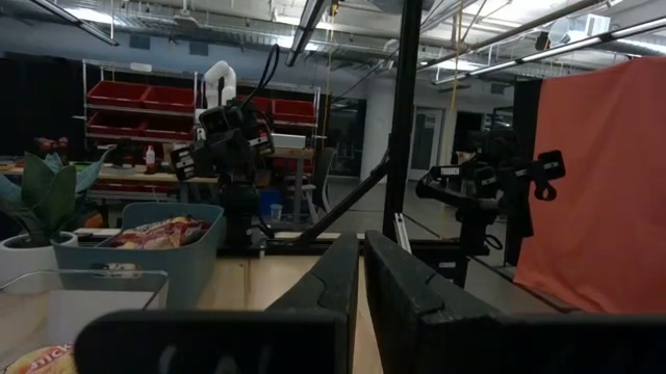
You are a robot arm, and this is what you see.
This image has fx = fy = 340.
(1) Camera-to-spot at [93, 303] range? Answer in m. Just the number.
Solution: 0.4
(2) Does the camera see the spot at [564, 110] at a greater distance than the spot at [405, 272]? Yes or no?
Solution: Yes.
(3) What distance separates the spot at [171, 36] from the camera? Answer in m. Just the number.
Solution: 4.4
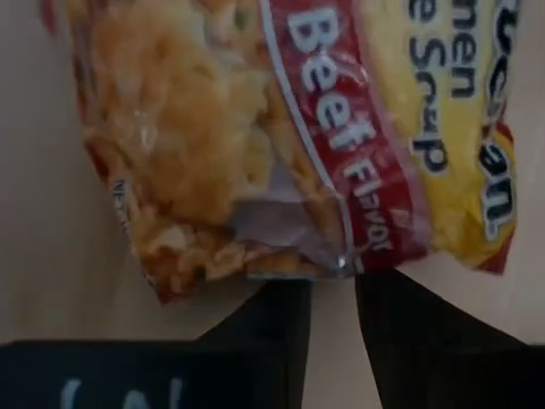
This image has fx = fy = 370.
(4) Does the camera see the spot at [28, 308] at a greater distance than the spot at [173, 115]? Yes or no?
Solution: Yes.
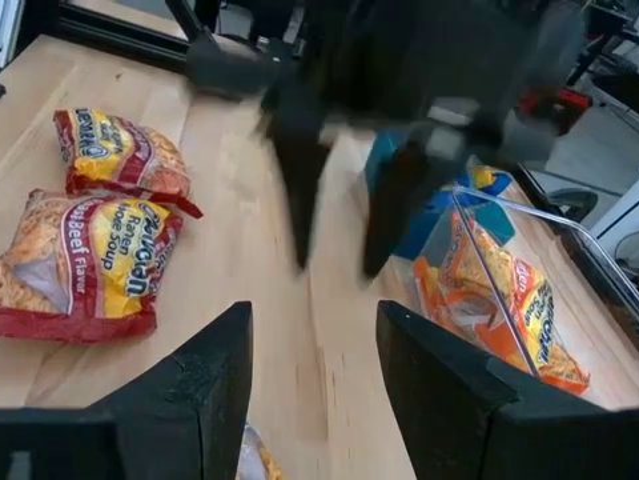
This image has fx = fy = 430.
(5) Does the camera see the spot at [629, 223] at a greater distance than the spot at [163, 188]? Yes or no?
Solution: Yes.
